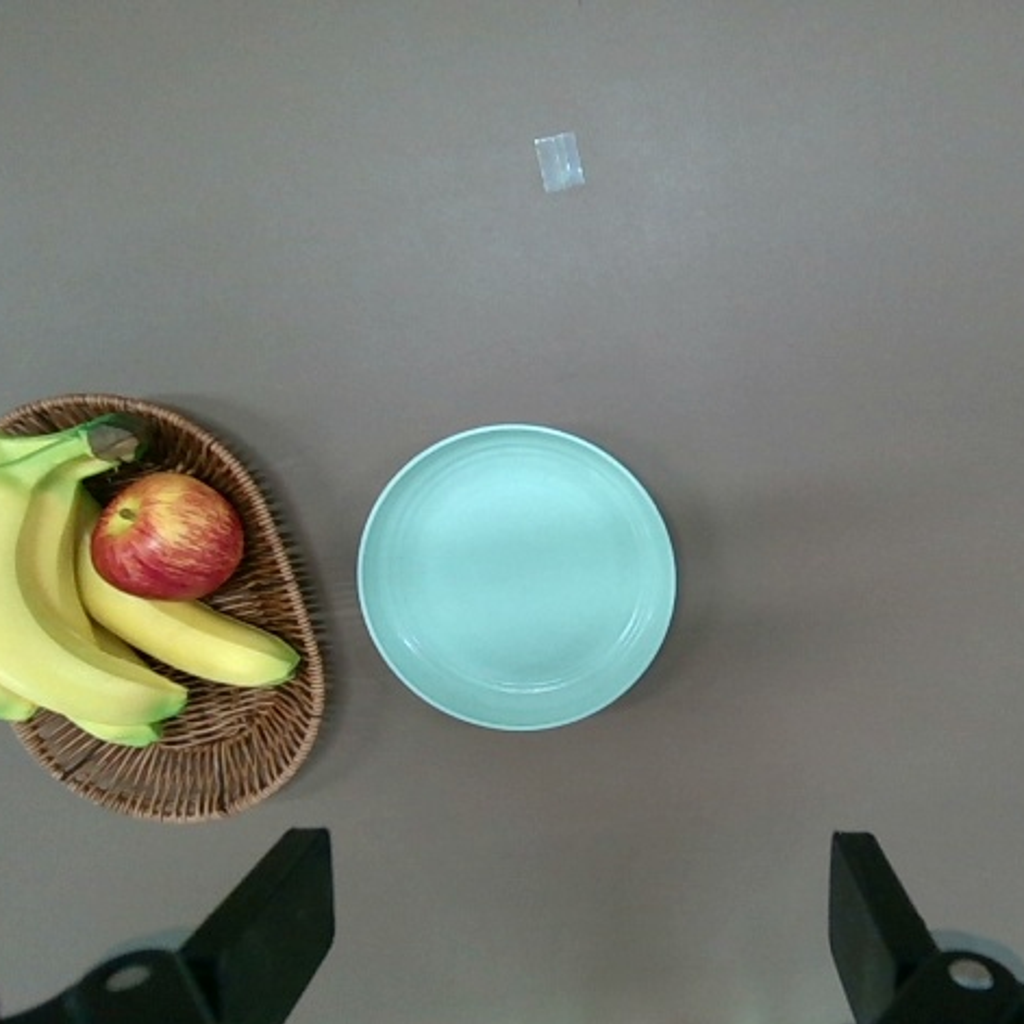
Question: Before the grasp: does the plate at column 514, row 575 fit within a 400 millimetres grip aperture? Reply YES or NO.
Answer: YES

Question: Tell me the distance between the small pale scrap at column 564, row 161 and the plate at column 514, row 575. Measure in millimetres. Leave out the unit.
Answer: 255

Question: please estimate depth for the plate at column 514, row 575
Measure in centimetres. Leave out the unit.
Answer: 54.8

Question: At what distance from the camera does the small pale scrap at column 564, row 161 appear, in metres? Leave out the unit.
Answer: 0.497

